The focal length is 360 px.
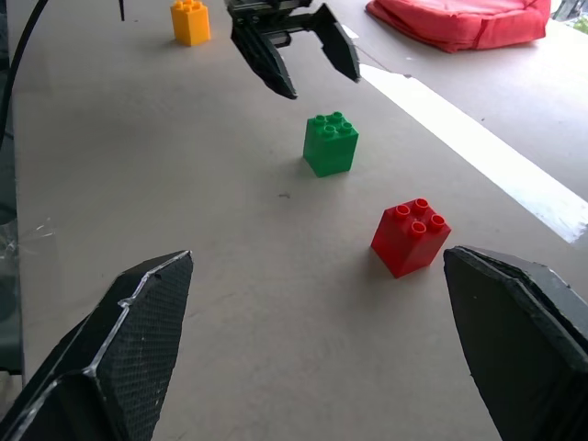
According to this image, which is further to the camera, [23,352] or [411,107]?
[411,107]

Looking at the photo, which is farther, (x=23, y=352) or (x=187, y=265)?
(x=23, y=352)

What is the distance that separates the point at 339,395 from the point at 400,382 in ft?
0.110

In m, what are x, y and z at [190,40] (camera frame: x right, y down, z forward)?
(-0.118, -0.215, 0.425)

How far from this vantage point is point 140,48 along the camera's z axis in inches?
16.51

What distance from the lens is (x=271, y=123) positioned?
13.14 inches

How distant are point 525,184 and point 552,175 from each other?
35 millimetres

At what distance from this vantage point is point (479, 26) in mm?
442

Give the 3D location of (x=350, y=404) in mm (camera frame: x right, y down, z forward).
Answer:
(31, 93, 181)

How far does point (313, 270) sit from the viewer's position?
233 mm

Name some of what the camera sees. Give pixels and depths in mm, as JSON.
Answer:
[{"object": "yellow cube", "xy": [191, 22], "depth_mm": 416}]

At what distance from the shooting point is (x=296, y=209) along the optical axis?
267 millimetres

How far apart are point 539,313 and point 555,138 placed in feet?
1.211

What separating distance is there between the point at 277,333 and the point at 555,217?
23.6 cm

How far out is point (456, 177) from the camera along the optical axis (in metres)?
0.302

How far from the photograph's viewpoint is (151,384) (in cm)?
7.3

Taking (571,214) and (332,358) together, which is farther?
(571,214)

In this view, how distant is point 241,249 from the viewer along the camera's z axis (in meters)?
0.240
